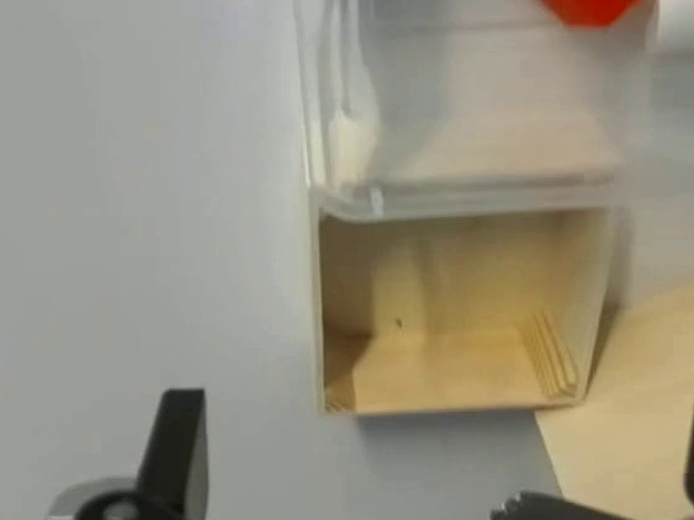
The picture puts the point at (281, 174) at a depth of 43.2cm.
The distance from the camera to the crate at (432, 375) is 46.7cm.
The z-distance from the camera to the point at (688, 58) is 41.3cm.
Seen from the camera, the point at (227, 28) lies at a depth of 39.4cm.
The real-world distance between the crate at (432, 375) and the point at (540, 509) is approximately 12.2cm.
